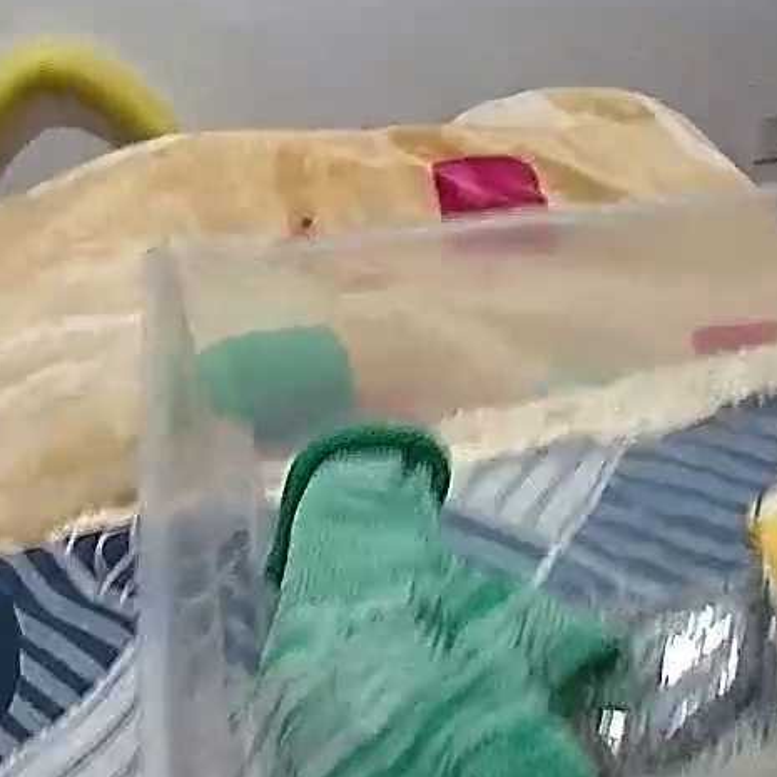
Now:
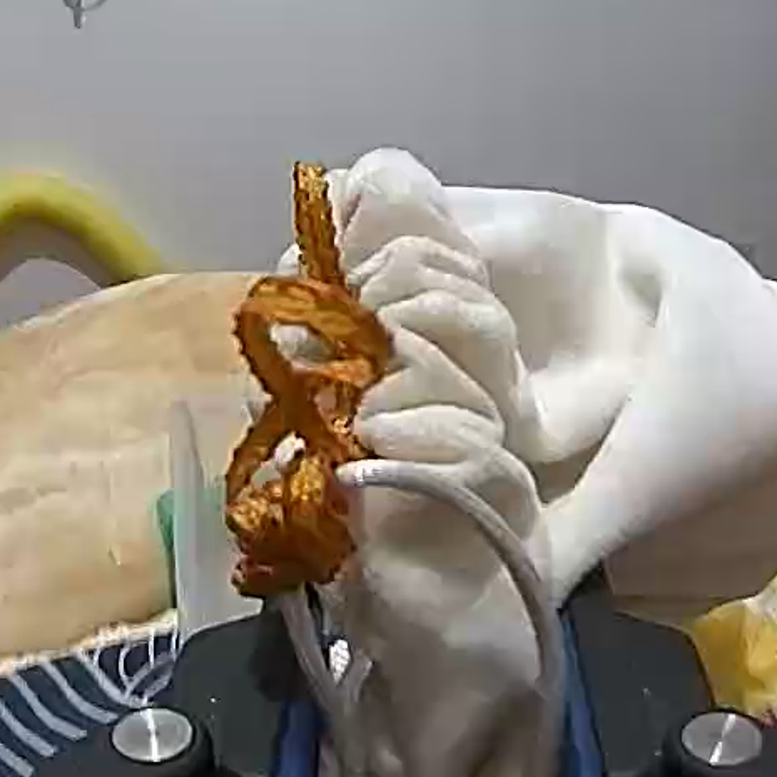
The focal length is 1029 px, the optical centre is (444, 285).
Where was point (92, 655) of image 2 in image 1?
[67, 544]
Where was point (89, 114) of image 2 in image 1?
out of view
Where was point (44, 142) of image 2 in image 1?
[62, 9]
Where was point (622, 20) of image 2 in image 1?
out of view
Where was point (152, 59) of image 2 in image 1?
out of view
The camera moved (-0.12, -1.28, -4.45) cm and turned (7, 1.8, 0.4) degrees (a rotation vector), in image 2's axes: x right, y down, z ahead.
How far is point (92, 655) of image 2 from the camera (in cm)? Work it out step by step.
Match in image 1: (67, 544)
Lens distortion: too large to triangulate
Depth ≈ 29.3 cm
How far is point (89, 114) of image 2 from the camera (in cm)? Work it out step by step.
Match in image 1: out of view, so can't triangulate
Depth ≈ 145.2 cm
